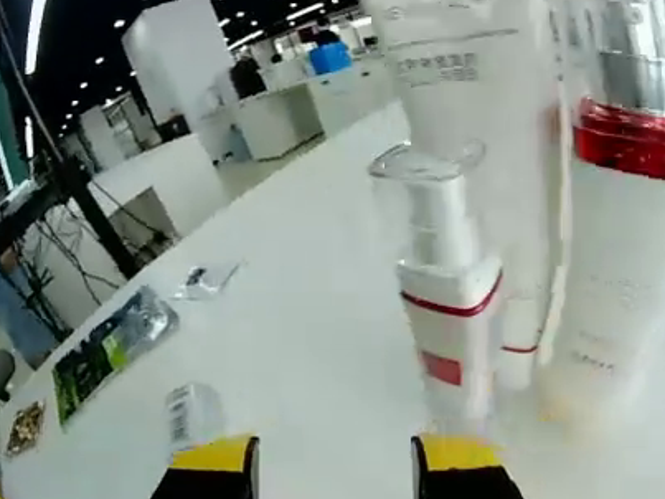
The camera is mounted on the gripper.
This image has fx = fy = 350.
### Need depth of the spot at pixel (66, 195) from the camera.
About 48.0 centimeters from the camera.

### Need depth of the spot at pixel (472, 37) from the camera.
About 7.5 centimeters from the camera.

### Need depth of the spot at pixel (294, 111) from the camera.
About 352.2 centimeters from the camera.

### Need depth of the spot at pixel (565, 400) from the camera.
About 11.1 centimeters from the camera.

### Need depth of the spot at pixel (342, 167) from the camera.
About 47.3 centimeters from the camera.

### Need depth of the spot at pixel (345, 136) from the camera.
About 62.5 centimeters from the camera.

